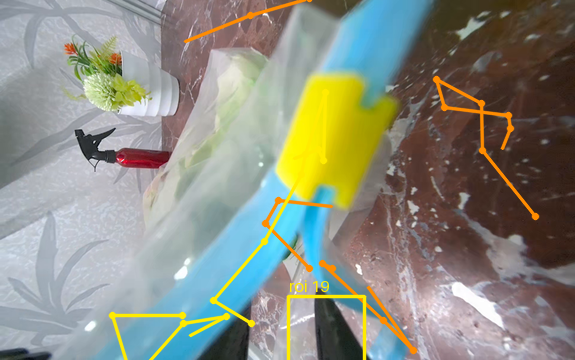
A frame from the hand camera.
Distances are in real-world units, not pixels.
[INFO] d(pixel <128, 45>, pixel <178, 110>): 33.6 cm
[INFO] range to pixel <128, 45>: 63.1 cm
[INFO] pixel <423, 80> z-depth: 14.3 cm
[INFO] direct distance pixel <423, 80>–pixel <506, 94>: 4.5 cm
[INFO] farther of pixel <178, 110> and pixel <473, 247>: pixel <178, 110>
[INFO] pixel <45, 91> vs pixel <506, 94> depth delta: 40.3 cm
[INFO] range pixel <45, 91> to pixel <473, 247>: 86.4 cm
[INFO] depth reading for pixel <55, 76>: 52.9 cm
